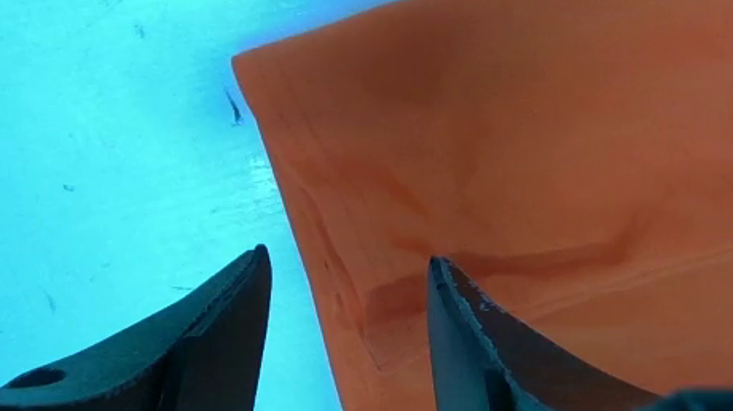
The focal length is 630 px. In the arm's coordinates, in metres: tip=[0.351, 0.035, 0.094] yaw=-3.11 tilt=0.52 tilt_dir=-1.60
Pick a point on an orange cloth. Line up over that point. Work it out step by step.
Orange cloth: pixel (631, 125)
Going straight down, the gripper lands at: (350, 166)
Offset right in the image ~ 0.101 m
Offset up in the image ~ 0.015 m
Image right, in the arm's axes = (cos(yaw), sin(yaw)) = (cos(-3.11), sin(-3.11)) = (-1.000, -0.032)
Image up, in the arm's axes = (-sin(yaw), cos(yaw)) = (0.032, -1.000)
Move = offset right * image right + offset up * image up = 0.101 * (-1.000, -0.032) + 0.015 * (0.032, -1.000) = (-0.101, -0.018) m
Target = tip + move = (0.351, 0.035) + (-0.101, -0.018) = (0.250, 0.017) m
Length of the move = sqrt((-0.101)**2 + (-0.018)**2) = 0.103 m
Already lined up (within 0.02 m)? 0.103 >= 0.02, so no
